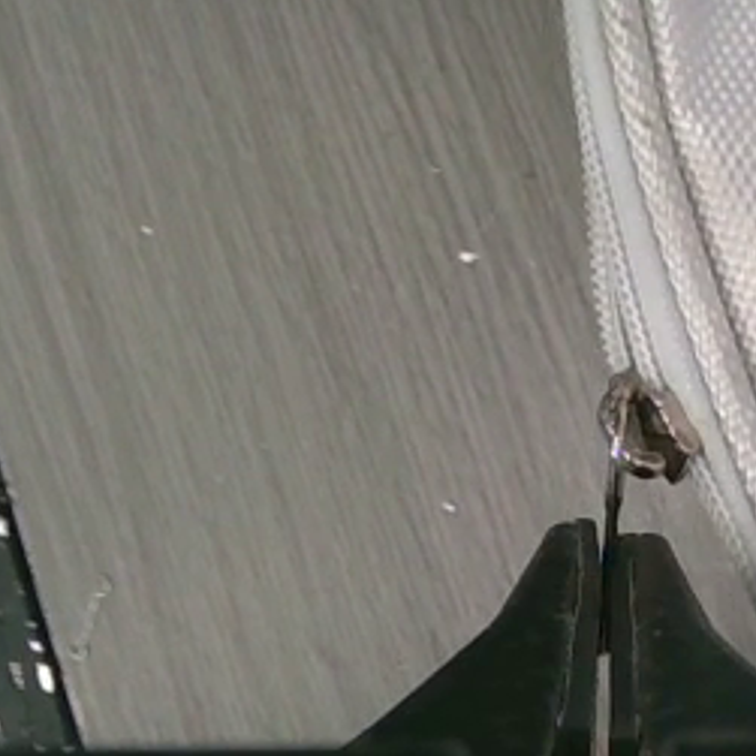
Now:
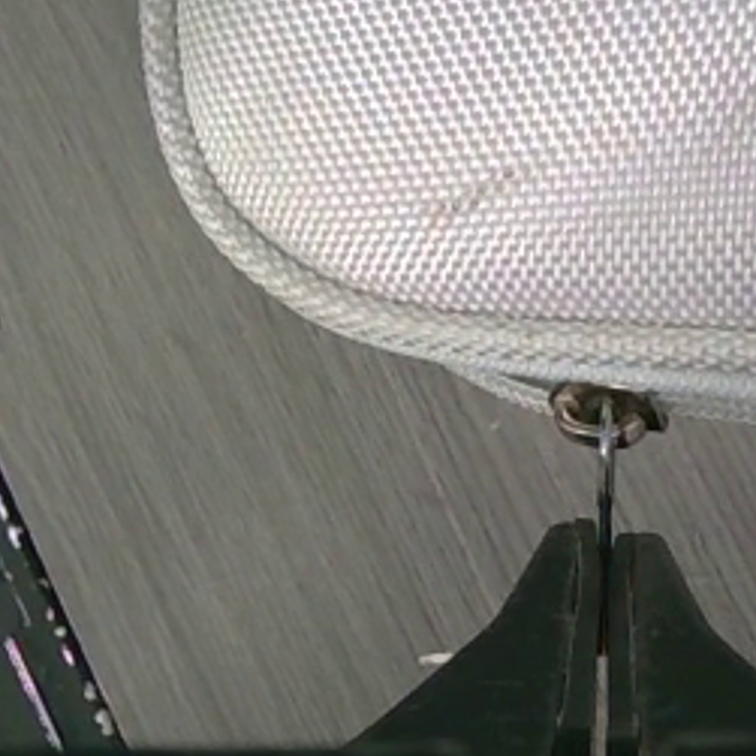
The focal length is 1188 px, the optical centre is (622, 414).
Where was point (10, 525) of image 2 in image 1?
out of view
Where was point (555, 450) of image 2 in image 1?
out of view
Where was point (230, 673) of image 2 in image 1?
out of view
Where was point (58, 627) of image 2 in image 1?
out of view
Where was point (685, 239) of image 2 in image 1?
out of view
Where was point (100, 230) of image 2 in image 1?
[251, 517]
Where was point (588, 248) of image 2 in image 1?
out of view
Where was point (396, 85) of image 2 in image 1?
out of view
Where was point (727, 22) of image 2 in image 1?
out of view
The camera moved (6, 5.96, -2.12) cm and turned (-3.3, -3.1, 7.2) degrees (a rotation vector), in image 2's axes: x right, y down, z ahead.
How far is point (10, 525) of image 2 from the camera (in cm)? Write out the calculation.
Same point in image 1: out of view, so can't triangulate
Depth ~ 30.0 cm
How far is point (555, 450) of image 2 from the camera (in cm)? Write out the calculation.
Same point in image 1: out of view, so can't triangulate
Depth ~ 24.1 cm
